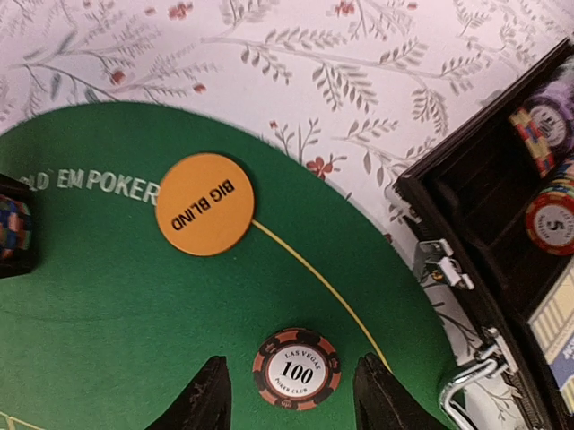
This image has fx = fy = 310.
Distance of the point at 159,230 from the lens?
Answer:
14 centimetres
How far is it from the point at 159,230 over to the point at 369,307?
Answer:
11 centimetres
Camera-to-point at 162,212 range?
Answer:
14 centimetres
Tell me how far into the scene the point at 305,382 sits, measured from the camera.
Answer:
12 centimetres
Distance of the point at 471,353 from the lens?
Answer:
14 centimetres
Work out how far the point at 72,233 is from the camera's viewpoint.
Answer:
14 centimetres
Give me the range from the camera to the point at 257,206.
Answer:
14 centimetres
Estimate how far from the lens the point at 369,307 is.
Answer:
14 centimetres
